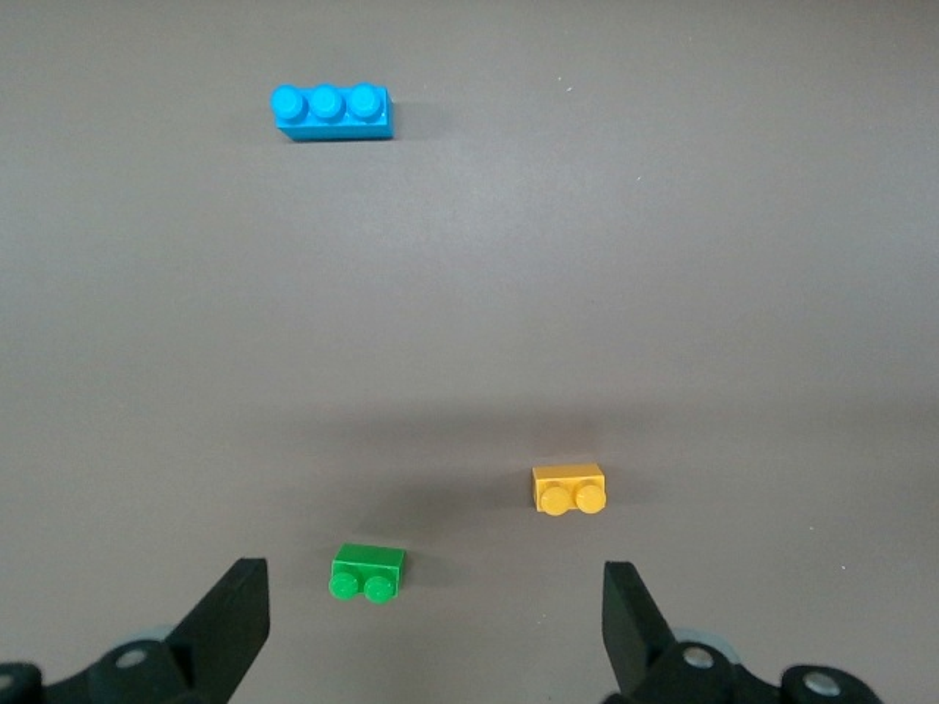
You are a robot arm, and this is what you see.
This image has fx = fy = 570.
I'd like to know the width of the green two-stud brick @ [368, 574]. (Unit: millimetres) 66 millimetres
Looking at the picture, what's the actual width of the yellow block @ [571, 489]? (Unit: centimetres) 4.2 centimetres
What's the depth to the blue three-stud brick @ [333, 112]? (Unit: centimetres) 46.8 centimetres
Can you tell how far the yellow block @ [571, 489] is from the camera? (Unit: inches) 20.2 inches
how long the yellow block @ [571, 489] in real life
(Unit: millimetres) 64 millimetres
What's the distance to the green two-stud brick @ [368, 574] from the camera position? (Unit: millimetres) 524 millimetres
